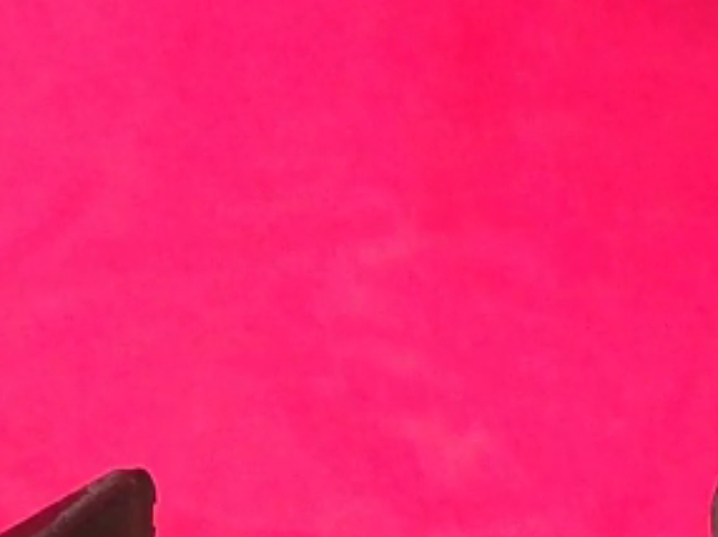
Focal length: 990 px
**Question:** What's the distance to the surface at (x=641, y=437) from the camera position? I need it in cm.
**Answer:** Approximately 25.5cm.

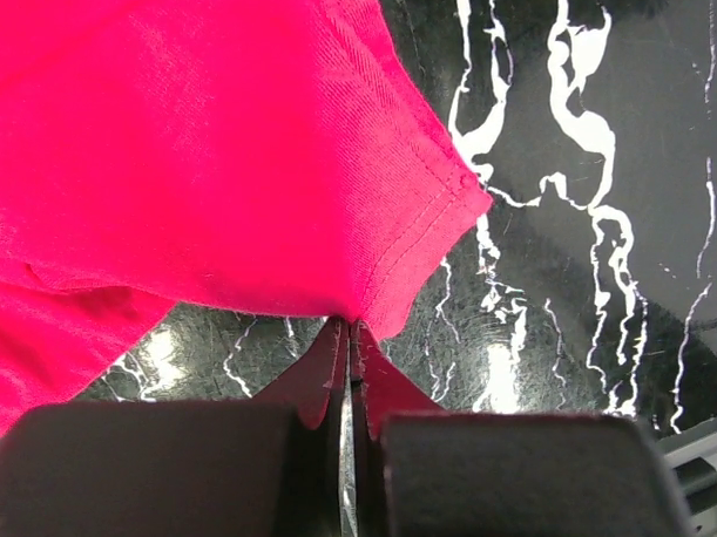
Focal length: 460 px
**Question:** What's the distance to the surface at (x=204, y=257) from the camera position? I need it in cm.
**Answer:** Approximately 12.8cm.

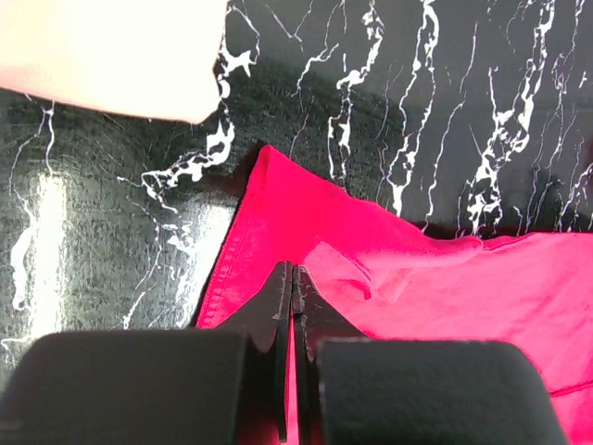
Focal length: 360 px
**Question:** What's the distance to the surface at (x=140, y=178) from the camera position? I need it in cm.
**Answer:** Approximately 21.1cm.

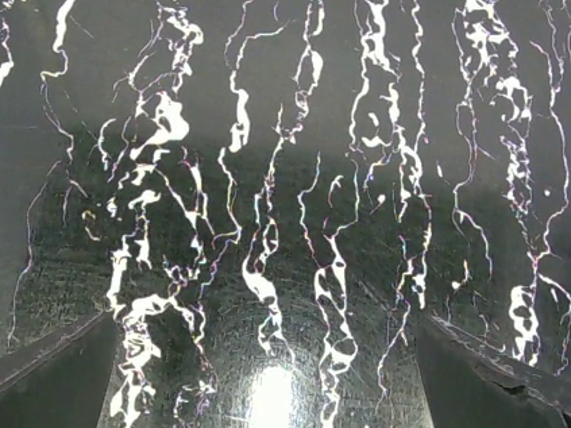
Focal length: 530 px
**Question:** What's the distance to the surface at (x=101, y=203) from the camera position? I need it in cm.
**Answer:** Approximately 37.1cm.

